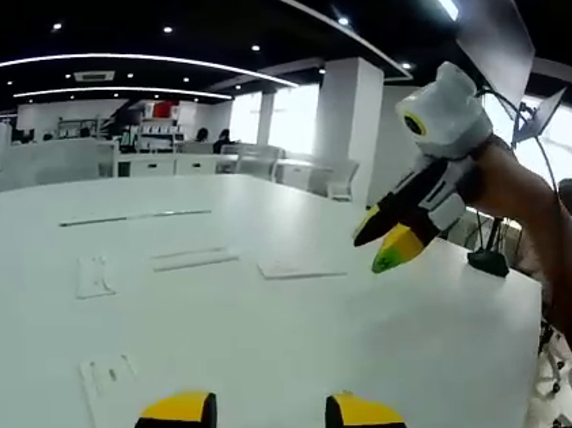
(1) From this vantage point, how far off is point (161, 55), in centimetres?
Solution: Roughly 447.2 centimetres from the viewpoint.
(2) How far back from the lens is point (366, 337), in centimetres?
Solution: The camera is 22.0 centimetres from point (366, 337).
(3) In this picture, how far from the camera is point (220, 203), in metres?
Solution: About 0.646 metres.
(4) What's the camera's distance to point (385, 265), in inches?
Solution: Somewhere near 9.6 inches.
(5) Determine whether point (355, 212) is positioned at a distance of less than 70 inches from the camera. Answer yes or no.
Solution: yes
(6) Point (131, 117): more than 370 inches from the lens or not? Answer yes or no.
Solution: no
